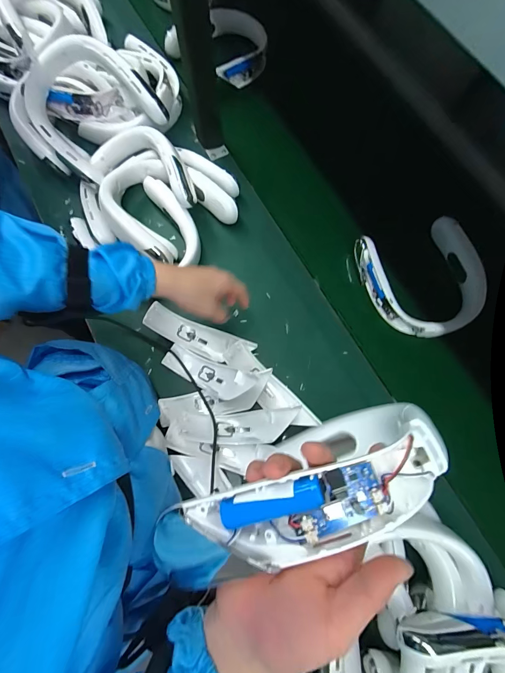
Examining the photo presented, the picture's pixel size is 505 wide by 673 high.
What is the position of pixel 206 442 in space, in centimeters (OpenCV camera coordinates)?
(-6.9, 16.1, 48.9)

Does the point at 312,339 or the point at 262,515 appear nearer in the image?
the point at 262,515

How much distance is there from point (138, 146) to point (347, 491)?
0.67m

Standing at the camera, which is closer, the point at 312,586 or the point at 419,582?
the point at 312,586

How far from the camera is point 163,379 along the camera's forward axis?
0.54 meters

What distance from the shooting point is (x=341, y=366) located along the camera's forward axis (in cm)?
54.4

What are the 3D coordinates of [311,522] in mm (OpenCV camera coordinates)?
(36, 113, 196)

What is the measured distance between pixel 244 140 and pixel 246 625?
0.81m

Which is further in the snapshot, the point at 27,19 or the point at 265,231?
the point at 27,19

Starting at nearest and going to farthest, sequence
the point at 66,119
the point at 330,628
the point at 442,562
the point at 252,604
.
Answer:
the point at 330,628 → the point at 252,604 → the point at 442,562 → the point at 66,119

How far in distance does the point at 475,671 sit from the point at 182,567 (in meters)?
0.40

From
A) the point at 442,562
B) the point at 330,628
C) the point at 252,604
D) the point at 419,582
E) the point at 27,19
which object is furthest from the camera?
the point at 27,19

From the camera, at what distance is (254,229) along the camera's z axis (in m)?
0.60

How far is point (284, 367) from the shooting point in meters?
0.56

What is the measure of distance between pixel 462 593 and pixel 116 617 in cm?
37.4

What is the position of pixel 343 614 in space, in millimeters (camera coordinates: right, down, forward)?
(49, 149, 173)

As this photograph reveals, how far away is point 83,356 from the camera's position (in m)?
0.42

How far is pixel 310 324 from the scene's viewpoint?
562 mm

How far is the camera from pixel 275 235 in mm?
593

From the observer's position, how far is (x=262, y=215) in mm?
604

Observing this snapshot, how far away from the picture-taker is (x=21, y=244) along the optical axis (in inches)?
11.90

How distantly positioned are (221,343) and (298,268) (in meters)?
0.19

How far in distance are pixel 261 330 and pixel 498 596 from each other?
1.580 ft
